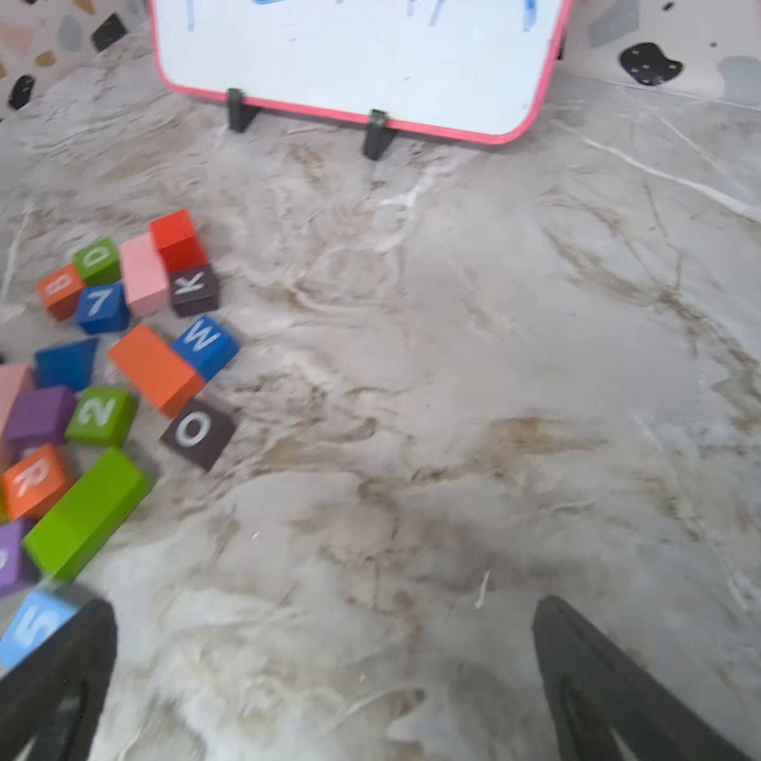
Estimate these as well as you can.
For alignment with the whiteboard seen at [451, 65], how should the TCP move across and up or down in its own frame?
Right 8.6 cm, up 13.8 cm
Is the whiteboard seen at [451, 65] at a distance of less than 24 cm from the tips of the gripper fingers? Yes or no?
No
